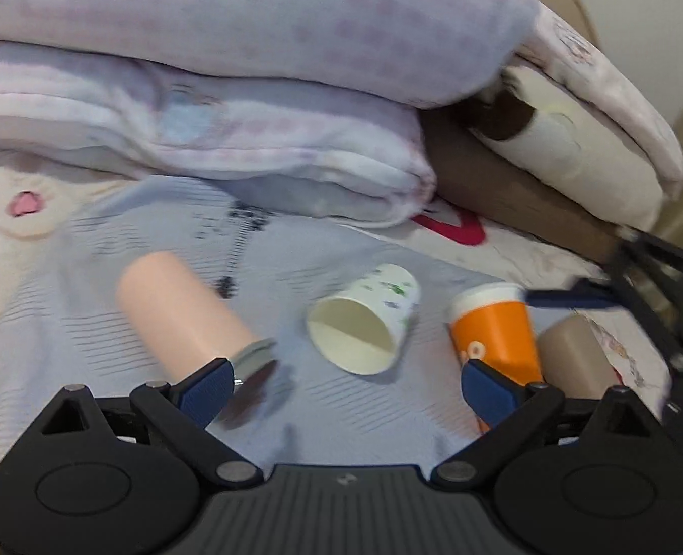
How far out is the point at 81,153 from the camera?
29.5 centimetres

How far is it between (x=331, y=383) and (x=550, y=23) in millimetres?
520

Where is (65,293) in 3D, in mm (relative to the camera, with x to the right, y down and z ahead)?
(-208, 12, 227)

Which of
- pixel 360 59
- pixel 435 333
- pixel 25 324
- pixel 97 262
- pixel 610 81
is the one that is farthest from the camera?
pixel 610 81

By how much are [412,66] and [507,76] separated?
0.697 ft

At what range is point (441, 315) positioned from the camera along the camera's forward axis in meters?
0.363

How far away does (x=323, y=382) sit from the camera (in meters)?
0.270

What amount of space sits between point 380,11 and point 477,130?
0.286 meters

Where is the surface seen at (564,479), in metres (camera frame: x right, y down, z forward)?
(0.041, 0.037, 0.052)

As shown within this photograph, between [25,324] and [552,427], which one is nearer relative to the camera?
[552,427]

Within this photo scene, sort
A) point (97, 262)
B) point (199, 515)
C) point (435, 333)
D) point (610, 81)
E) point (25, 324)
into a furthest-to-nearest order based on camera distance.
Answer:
point (610, 81) → point (435, 333) → point (97, 262) → point (25, 324) → point (199, 515)

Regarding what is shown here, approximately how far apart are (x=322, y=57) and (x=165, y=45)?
0.139m

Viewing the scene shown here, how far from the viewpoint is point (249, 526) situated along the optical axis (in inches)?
1.89

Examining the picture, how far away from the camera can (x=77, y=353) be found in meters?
0.208

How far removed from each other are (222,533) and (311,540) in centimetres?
1.4

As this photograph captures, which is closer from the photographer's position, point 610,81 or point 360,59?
point 360,59

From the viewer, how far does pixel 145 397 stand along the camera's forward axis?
8.2 cm

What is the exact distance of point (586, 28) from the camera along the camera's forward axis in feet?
2.028

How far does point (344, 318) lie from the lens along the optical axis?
270mm

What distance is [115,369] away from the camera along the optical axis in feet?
0.706

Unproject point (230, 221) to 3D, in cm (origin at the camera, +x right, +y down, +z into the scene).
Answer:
(-10.1, -5.1, 32.9)

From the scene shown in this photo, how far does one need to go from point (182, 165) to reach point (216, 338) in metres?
0.198

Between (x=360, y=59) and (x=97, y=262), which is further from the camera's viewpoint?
(x=360, y=59)
